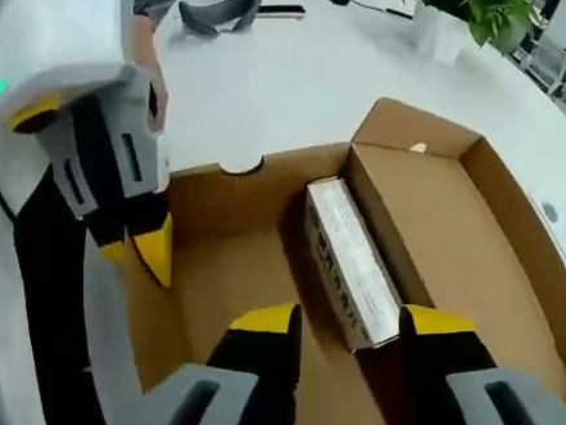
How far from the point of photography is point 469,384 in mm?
45

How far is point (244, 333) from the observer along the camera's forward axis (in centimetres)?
8.5

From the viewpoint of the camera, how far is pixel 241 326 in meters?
0.089

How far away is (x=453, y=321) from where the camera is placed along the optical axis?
7.8 centimetres

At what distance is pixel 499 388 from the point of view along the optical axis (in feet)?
0.134

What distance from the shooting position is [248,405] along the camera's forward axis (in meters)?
0.052

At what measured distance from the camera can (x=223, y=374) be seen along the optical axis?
0.203 feet

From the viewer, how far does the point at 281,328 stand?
3.49 inches
